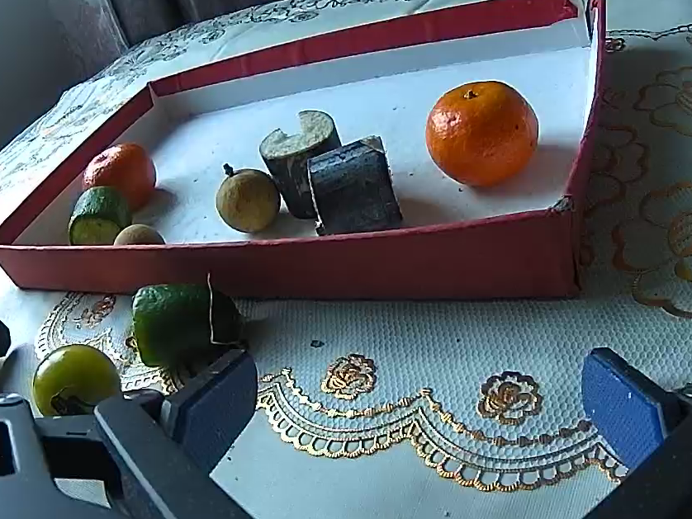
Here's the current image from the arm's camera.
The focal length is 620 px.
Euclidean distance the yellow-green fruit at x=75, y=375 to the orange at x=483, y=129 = 17.4 cm.
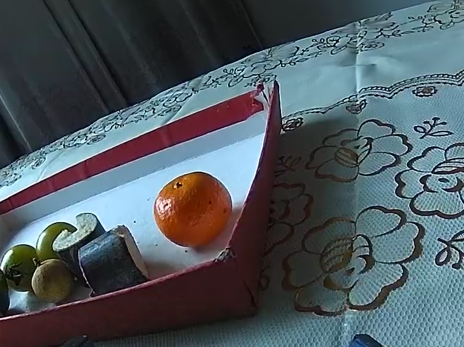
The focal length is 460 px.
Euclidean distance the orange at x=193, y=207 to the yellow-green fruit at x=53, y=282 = 10.6 cm.
